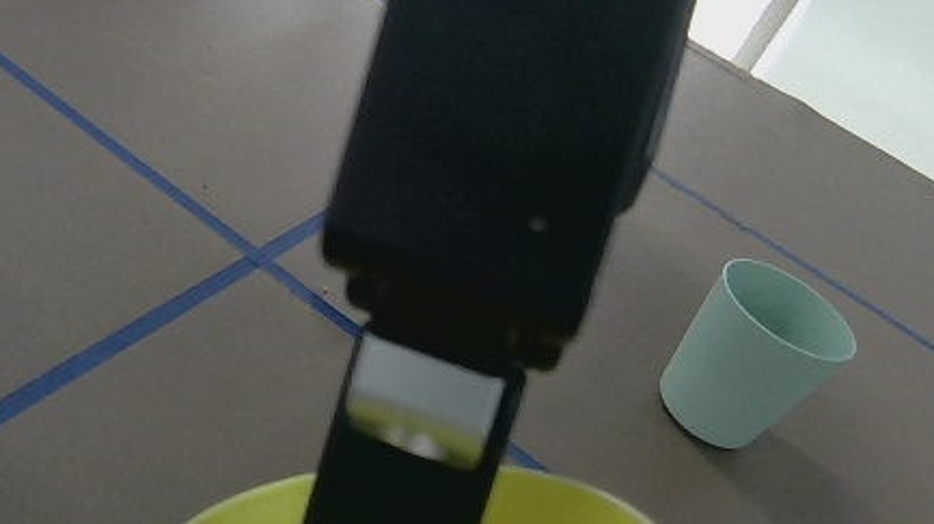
Prompt: From the image, estimate how long the green cup at <766, 341> really is. (in m)
Response: 0.101

